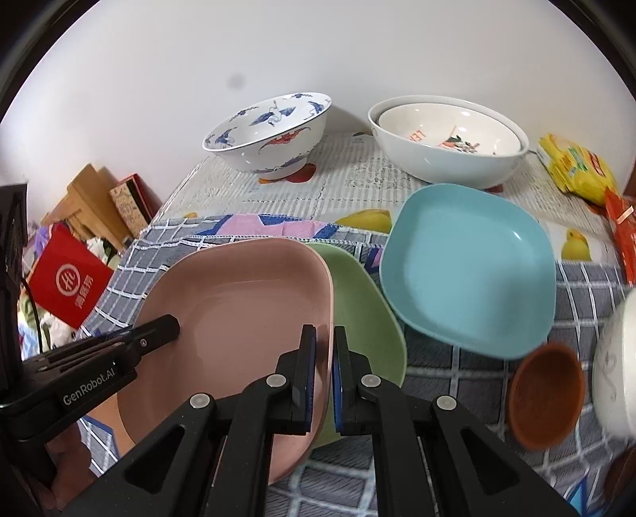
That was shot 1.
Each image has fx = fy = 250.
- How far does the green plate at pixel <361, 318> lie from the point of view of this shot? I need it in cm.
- 15.9 centimeters.
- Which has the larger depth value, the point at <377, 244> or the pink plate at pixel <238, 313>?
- The point at <377, 244>.
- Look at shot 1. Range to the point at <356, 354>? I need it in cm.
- 9.4 centimeters.
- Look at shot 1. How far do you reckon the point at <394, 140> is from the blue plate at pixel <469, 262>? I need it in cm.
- 13.1 centimeters.
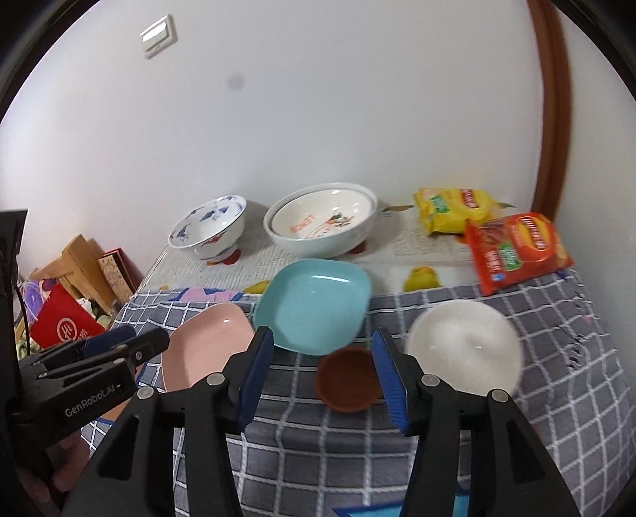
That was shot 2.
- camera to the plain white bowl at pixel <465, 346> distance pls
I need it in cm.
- 22.5 centimeters.
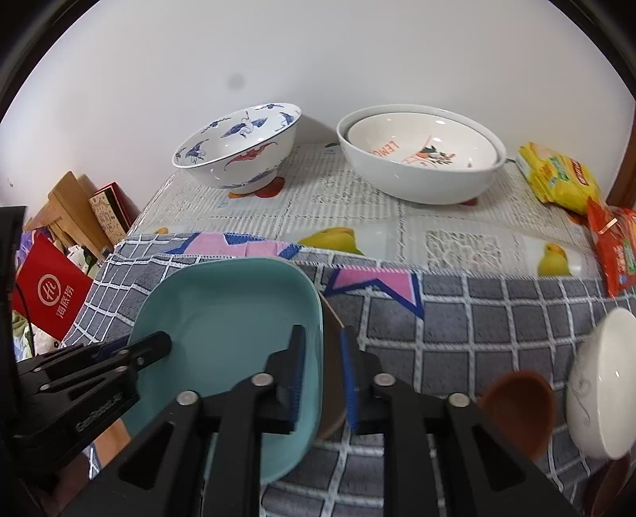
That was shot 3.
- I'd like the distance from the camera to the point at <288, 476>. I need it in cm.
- 11.4 centimeters.
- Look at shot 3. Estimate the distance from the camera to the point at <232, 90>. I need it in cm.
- 30.2 centimeters.
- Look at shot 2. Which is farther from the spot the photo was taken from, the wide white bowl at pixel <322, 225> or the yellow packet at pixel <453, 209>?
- The wide white bowl.
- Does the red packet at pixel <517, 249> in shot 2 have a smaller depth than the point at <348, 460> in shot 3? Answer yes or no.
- No.
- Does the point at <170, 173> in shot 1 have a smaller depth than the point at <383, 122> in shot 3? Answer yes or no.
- No.
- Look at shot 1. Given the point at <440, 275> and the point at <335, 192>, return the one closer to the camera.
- The point at <440, 275>.
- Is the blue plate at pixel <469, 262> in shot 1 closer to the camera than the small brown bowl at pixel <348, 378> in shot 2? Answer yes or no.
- Yes.
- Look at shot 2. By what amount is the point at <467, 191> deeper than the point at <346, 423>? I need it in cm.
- 18.3 centimeters.
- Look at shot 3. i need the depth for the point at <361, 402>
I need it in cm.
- 7.1 centimeters.
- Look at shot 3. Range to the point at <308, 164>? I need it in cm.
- 33.0 centimeters.
